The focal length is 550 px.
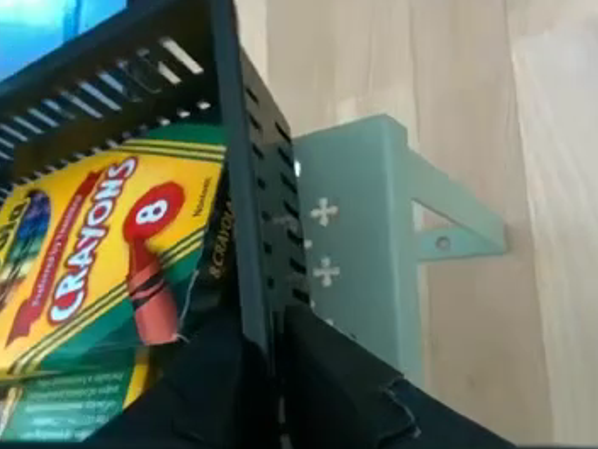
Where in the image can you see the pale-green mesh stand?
(383,215)

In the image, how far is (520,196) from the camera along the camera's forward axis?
27.8 cm

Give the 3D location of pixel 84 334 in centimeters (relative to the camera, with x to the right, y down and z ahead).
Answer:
(-5.0, 2.6, 12.2)

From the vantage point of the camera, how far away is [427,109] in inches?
12.12

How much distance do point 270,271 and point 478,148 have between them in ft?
0.698

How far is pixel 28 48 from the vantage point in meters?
2.091

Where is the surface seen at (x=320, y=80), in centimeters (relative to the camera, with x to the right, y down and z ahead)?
(1.1, -8.8, 34.5)

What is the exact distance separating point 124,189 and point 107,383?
54 mm

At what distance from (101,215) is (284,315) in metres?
0.071

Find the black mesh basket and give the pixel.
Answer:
[221,130]

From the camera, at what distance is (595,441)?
245 millimetres

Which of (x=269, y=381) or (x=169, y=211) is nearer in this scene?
(x=269, y=381)

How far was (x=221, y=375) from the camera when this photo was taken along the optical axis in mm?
73

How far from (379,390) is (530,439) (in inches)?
8.52

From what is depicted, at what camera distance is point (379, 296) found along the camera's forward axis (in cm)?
13.9

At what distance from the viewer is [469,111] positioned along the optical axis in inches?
11.69

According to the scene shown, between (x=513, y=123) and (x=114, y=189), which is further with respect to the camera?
(x=513, y=123)

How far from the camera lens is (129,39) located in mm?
130

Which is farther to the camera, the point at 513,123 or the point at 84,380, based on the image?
the point at 513,123
